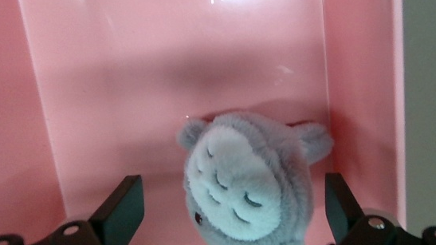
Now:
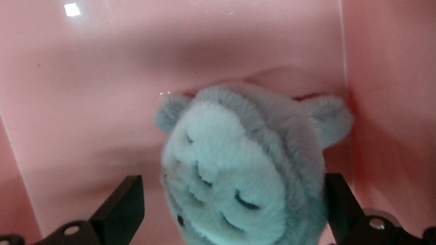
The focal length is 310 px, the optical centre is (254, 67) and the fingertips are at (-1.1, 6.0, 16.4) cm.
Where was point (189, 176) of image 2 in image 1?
[209, 182]
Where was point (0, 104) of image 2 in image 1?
[48, 120]
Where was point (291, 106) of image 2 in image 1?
[285, 131]
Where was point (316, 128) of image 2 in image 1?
[304, 148]
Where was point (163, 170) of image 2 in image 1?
[187, 178]
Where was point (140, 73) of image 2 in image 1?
[166, 99]
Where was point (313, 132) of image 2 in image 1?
[302, 151]
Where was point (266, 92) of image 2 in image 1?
[267, 119]
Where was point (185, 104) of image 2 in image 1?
[203, 127]
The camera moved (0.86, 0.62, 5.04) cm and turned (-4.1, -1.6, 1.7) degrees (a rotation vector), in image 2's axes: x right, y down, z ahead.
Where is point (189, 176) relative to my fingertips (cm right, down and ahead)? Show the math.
Match in image 1: (209, 182)
Lens distortion: small
Corrected for the turn = (209, 182) rotated by (4.1, 1.6, -1.7) degrees = (222, 158)
Parallax in x = 222 - 189 = 33 px
Pixels from centre = 222 - 254 = -32 px
Depth = (focal length × move right - pixels from centre × move ahead) / parallax = (310 × 0.86 - (-32) × 5.04) / 33 = (266.6 - (-161.28)) / 33 = 427.88 / 33 = 13.0 cm
Right of the camera = (x - centre x) × depth / focal length = (189 - 254) × 13.0 / 310 = -2.7 cm
Down from the camera = (y - centre y) × depth / focal length = (176 - 67) × 13.0 / 310 = 4.6 cm
From the fingertips = (right, down, depth) - fingertips = (-2.7, 4.6, 13.0) - (-1.1, 6.0, 16.4) = (-1.6, -1.4, -3.4) cm
Between the fingers? maybe
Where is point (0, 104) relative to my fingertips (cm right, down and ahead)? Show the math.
Match in image 1: (48, 120)
Lens distortion: small
Corrected for the turn = (48, 120) rotated by (4.1, 1.6, -1.7) degrees = (64, 102)
Parallax in x = 64 - 0 = 64 px
Pixels from centre = 64 - 254 = -190 px
Depth = (focal length × move right - pixels from centre × move ahead) / parallax = (310 × 0.86 - (-190) × 5.04) / 64 = (266.6 - (-957.6)) / 64 = 1224.2 / 64 = 19.1 cm
Right of the camera ≈ -15.9 cm
Down from the camera ≈ 2.3 cm
From the fingertips = (right, down, depth) - fingertips = (-15.9, 2.3, 19.1) - (-1.1, 6.0, 16.4) = (-14.8, -3.7, 2.7) cm
Between the fingers? no
